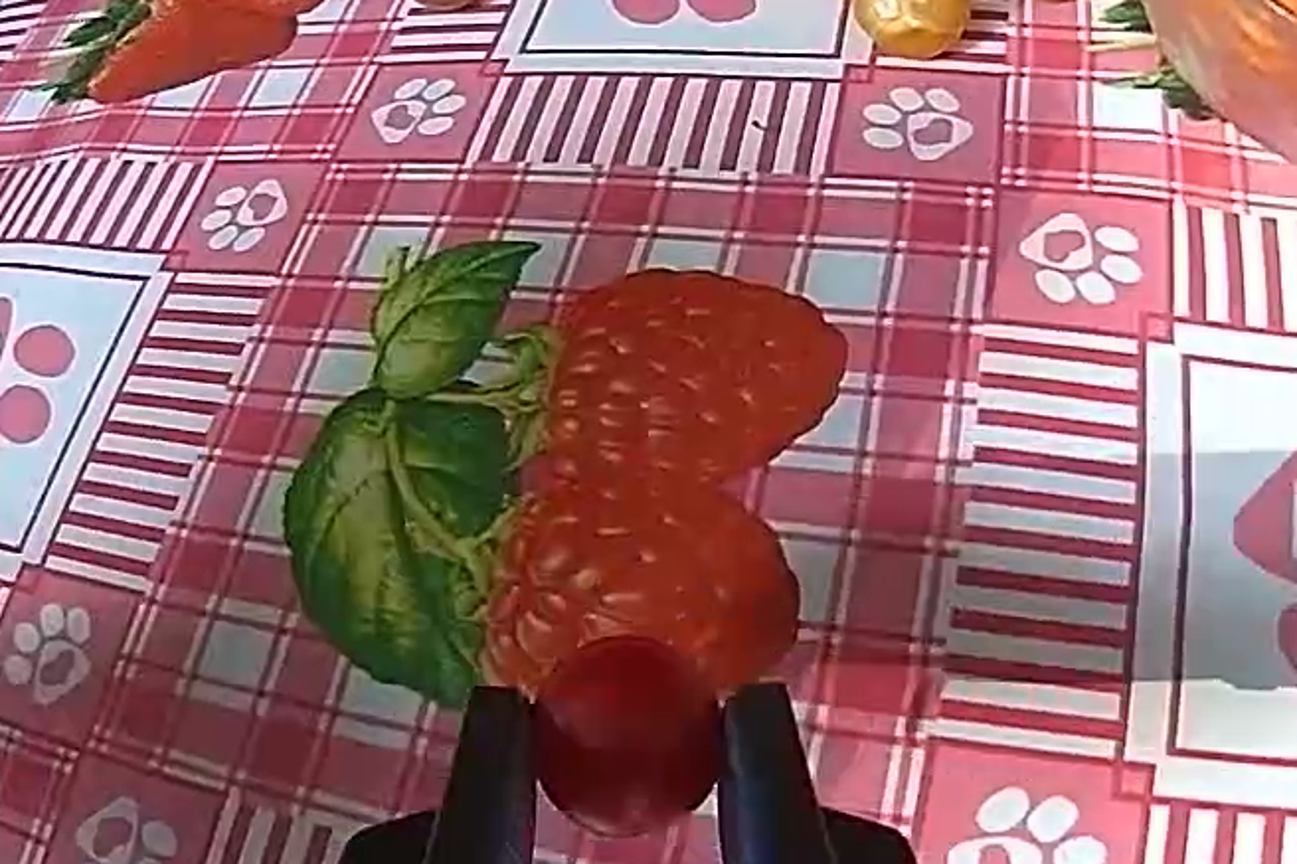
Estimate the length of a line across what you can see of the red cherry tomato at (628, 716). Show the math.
Real size ≈ 2.1 cm
Endpoints: (622, 637), (637, 832)
Size in the image = √((637 − 622)² + (832 − 637)²) = 196 px
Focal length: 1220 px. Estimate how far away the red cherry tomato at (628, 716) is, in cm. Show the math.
Distance from the camera = focal length × real size / size in the image = 1220 × 2.1 / 196 = 13.1 cm
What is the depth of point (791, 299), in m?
0.193
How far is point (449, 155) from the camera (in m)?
0.228
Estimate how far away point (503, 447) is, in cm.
19.0
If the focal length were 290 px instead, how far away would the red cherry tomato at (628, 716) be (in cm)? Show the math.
Distance from the camera = focal length × real size / size in the image = 290 × 2.1 / 196 = 3.1 cm
